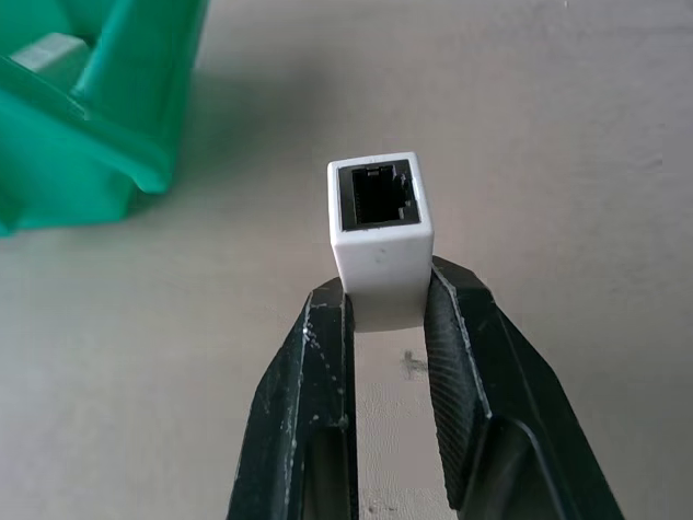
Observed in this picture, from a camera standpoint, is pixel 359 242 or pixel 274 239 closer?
pixel 359 242

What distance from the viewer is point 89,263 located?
0.455 ft

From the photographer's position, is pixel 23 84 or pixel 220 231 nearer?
pixel 23 84

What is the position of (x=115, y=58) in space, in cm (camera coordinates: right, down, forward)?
(-6.9, -6.1, 12.9)

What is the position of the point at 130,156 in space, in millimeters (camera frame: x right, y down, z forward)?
(-63, -31, 126)

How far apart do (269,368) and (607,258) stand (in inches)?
4.30

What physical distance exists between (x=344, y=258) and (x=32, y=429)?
0.096 meters

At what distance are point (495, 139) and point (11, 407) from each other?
174 mm

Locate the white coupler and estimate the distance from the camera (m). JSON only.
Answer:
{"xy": [380, 232], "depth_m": 0.077}

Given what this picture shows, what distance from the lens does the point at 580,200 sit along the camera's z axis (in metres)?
0.141

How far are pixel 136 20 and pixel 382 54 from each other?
0.105m

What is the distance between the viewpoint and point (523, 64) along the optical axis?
0.188 m

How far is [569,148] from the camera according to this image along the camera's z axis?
6.12 inches

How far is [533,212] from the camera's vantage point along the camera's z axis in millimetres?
140

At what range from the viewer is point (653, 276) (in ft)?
0.404

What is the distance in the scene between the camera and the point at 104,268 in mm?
137

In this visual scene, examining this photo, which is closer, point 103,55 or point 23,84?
point 23,84

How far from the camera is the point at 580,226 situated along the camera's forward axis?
135 millimetres
